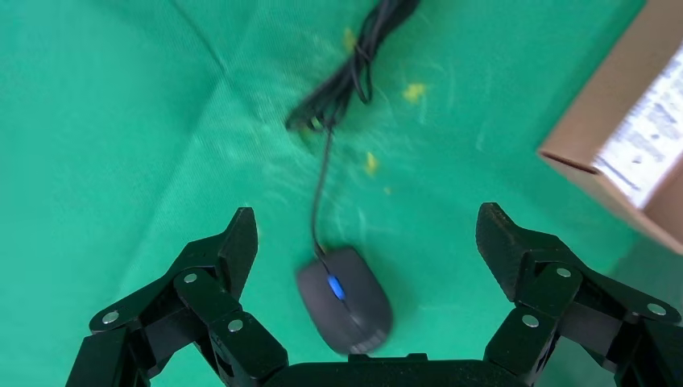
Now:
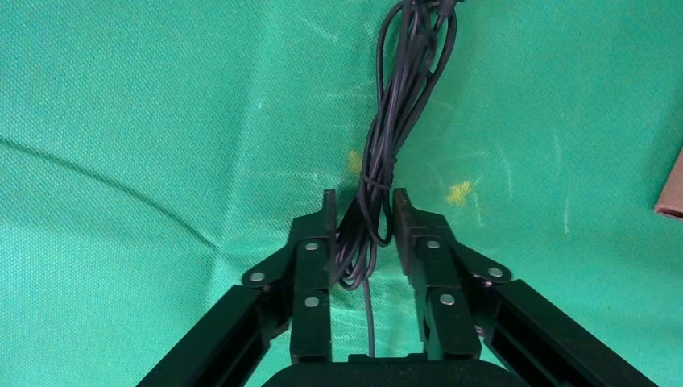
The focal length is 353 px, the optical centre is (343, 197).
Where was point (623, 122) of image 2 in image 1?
[535, 78]
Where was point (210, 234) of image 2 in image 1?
[223, 56]
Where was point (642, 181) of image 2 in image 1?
[535, 128]
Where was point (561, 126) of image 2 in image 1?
[495, 66]
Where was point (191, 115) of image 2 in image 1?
out of view
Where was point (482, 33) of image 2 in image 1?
out of view
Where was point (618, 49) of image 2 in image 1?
[546, 22]
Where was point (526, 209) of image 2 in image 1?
[456, 121]
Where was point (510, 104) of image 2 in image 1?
[466, 34]
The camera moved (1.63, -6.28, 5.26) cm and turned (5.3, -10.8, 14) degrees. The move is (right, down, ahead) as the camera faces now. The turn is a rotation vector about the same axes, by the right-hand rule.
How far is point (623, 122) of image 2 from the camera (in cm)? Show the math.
In image 1: (535, 78)
Lens distortion: small
Corrected for the turn = (535, 78) rotated by (-5.3, 10.8, -14) degrees = (587, 47)
Shift in y = 47 - 122 = -75 px
Pixels from centre = 47 - 197 = -150 px
Depth = (focal length * move down - pixels from centre * move ahead) / shift = (353 * (-6.28) - (-150) * 5.26) / (-75) = (-2216.84 - (-789)) / (-75) = -1427.84 / (-75) = 19.0 cm
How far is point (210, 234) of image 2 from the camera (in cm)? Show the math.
In image 1: (223, 56)
Lens distortion: small
Corrected for the turn = (223, 56) rotated by (-5.3, 10.8, -14) degrees = (271, 121)
Shift in y = 121 - 234 = -113 px
Pixels from centre = 121 - 197 = -76 px
Depth = (focal length * move down - pixels from centre * move ahead) / shift = (353 * (-6.28) - (-76) * 5.26) / (-113) = (-2216.84 - (-399.76)) / (-113) = -1817.08 / (-113) = 16.1 cm
